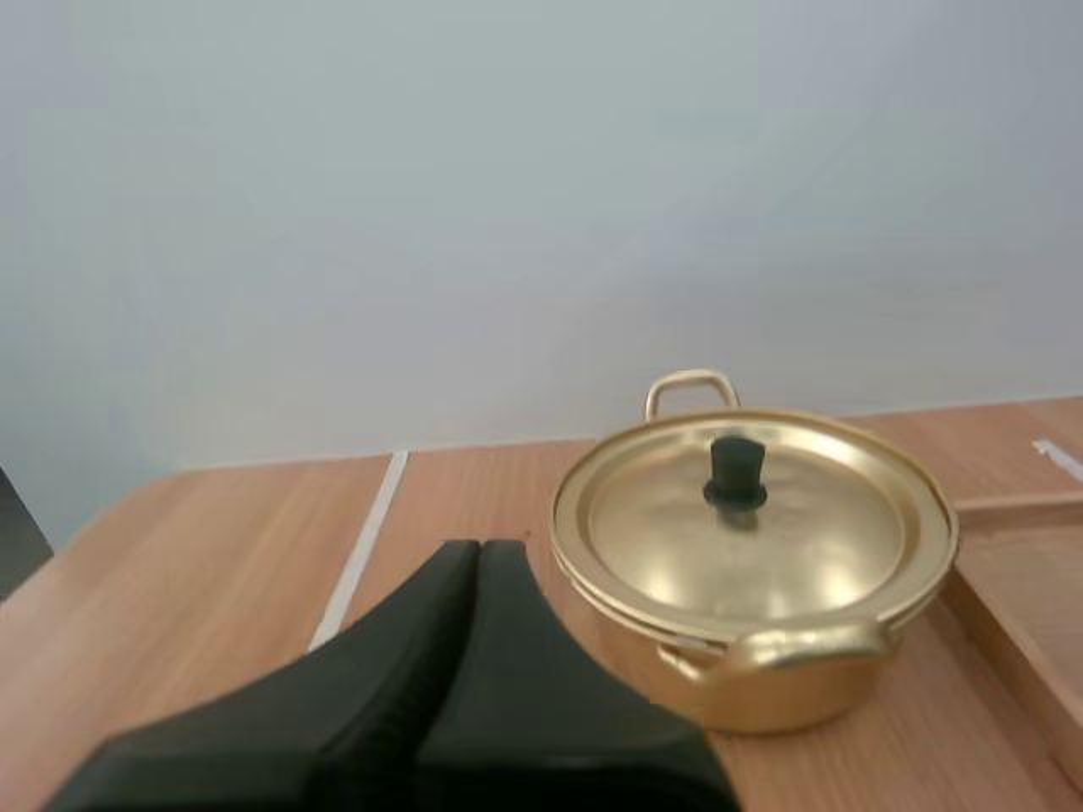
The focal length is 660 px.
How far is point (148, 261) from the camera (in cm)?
45.3
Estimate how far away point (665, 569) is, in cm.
26.2
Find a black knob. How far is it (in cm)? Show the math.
Position in the image: (733, 471)
Edges: (735, 433), (735, 508)
Apparent size = 508 - 433 = 75 px
Physical size ≈ 3.2 cm
Distance = focal length * physical size / apparent size = 660 * 3.2 / 75 = 28.2 cm
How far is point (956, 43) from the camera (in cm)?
38.8
